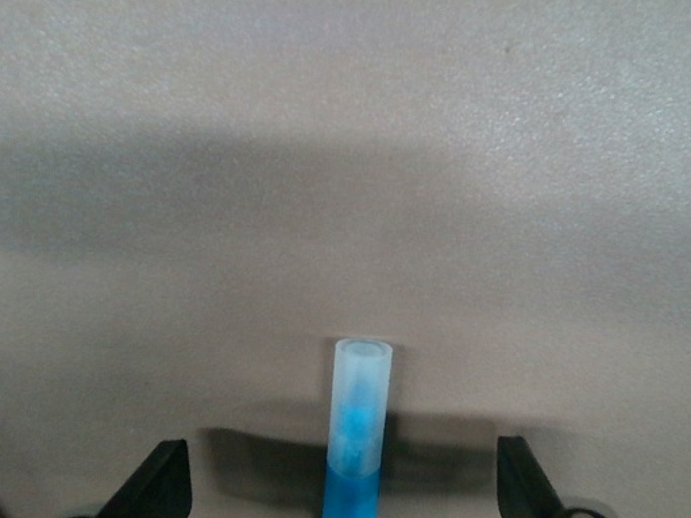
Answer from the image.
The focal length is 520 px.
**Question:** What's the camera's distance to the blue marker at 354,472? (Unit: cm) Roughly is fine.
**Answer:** 14 cm

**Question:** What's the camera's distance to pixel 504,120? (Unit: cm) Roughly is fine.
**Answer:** 13 cm

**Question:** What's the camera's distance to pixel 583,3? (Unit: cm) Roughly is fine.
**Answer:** 12 cm

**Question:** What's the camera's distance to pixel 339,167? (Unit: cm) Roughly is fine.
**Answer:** 13 cm

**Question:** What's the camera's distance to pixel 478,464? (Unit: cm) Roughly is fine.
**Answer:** 15 cm

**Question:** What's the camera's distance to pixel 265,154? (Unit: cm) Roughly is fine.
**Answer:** 13 cm

